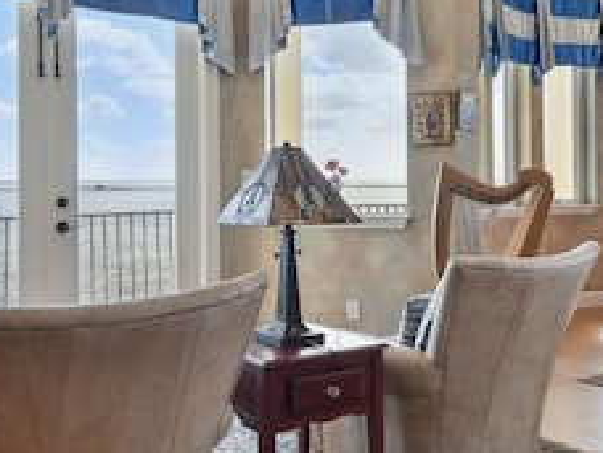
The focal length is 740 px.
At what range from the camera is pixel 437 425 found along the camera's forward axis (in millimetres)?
2529

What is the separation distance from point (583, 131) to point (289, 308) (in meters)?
4.79

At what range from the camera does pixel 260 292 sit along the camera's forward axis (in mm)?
1734

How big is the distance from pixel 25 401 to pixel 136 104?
2.90 metres

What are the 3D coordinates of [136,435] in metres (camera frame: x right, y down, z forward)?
(-0.36, 0.45, 1.65)

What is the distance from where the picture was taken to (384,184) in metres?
4.46

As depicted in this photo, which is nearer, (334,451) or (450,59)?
(334,451)

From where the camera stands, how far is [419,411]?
8.33 feet

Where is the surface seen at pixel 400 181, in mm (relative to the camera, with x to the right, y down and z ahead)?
(592, -282, 4401)

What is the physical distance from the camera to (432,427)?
253 centimetres

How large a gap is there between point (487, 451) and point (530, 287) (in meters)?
0.64

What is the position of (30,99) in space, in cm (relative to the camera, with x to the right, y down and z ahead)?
(-140, -66, 377)

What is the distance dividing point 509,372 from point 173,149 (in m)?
2.45

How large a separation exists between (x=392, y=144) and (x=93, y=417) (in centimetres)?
315

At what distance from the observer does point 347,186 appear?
4.53 m

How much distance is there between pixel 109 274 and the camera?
4095 millimetres

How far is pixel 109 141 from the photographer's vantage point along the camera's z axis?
159 inches

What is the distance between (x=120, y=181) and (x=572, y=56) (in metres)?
3.98

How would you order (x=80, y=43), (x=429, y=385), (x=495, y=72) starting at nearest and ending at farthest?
(x=429, y=385)
(x=80, y=43)
(x=495, y=72)

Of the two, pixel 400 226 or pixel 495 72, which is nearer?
pixel 400 226

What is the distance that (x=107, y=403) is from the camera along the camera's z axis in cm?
156

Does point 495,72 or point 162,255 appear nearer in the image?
point 162,255

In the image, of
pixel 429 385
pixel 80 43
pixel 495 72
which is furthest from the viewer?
pixel 495 72
